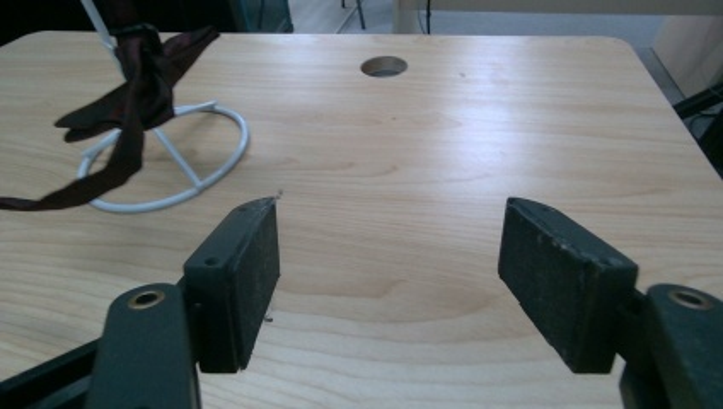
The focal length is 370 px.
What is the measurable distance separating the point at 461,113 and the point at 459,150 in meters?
0.052

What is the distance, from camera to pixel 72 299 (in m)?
0.215

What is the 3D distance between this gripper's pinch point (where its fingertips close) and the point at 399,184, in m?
0.151

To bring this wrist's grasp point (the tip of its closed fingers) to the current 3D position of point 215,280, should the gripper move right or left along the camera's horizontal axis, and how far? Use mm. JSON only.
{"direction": "left", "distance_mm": 35}

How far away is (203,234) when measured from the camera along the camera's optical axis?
0.794 feet

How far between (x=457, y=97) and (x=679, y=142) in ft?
0.550

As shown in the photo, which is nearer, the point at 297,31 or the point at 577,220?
the point at 577,220

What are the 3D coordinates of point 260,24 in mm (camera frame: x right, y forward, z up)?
(-494, 1810, 880)

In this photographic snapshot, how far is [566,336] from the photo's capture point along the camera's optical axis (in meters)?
0.074

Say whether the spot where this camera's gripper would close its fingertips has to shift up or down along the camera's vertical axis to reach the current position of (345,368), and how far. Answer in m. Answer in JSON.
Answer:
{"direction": "down", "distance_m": 0.072}

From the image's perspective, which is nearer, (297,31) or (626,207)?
(626,207)

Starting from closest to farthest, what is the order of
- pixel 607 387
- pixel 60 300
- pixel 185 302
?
pixel 185 302 < pixel 607 387 < pixel 60 300

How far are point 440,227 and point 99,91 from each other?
1.308ft

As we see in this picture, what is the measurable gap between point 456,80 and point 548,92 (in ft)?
0.271

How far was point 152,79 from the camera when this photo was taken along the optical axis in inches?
7.26

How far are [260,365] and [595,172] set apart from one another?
24.7 centimetres

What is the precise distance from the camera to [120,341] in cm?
5.5

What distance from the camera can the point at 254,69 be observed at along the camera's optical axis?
0.408 m

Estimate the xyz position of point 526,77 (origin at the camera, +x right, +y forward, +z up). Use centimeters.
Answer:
(15.7, 35.1, 12.0)

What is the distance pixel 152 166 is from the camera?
298 mm

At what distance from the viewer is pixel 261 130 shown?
32.1 cm

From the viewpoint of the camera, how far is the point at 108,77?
424mm

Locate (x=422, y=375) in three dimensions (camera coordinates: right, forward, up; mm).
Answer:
(29, 172, -80)

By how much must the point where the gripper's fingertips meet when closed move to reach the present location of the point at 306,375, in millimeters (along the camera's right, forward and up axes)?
(-35, 64, -75)

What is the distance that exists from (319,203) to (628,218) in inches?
7.66

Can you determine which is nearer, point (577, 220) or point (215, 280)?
point (215, 280)

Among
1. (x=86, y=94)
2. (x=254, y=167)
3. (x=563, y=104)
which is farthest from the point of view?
(x=86, y=94)
